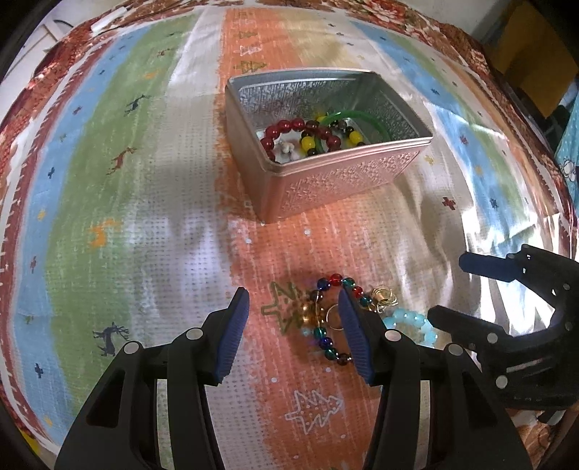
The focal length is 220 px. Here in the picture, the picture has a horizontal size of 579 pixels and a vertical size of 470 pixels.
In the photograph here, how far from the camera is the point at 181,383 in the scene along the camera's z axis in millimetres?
51

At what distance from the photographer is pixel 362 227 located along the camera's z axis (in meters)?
0.178

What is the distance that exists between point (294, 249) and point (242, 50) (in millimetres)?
309

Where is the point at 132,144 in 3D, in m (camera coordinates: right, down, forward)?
(-0.159, -0.094, 0.163)

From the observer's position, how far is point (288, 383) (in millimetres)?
132

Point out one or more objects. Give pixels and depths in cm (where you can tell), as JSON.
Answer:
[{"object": "dark red bead bracelet", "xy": [289, 127]}, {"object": "green bangle", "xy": [357, 115]}, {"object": "striped cloth", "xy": [126, 180], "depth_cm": 15.2}, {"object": "multicolour bead bracelet", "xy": [327, 314]}, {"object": "pink metal tin", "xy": [325, 180], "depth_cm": 13.4}]

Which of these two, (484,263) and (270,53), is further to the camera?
(270,53)

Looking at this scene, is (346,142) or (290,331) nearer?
(290,331)

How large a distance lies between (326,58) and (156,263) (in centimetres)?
34.8

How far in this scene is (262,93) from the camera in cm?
15.0

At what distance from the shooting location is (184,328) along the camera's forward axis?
0.426ft

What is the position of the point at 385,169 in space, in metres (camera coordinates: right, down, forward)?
(0.072, -0.054, 0.158)

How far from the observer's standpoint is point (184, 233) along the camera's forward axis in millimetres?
150

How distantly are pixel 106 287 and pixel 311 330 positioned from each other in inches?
6.29

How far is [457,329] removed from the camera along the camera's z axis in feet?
0.314

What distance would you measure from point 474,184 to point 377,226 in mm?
207

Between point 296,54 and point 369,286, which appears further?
point 296,54

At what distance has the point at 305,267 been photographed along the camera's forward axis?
0.161m
